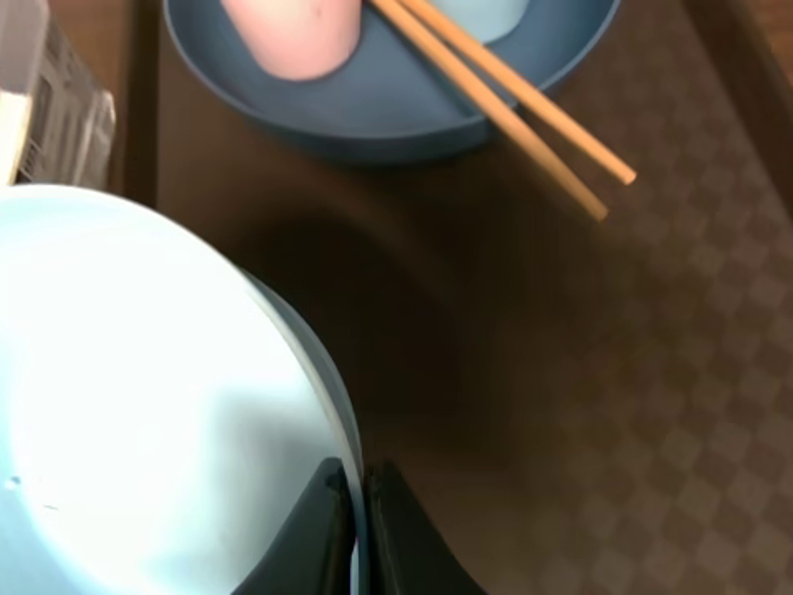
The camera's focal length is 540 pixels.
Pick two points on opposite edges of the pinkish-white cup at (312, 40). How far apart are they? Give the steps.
True span ≈ 5.4 cm
Edges: (245, 40), (357, 40)
Apparent span = 357 - 245 = 112 px
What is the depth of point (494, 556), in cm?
18.7
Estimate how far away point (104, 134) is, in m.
0.259
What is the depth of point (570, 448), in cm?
19.7
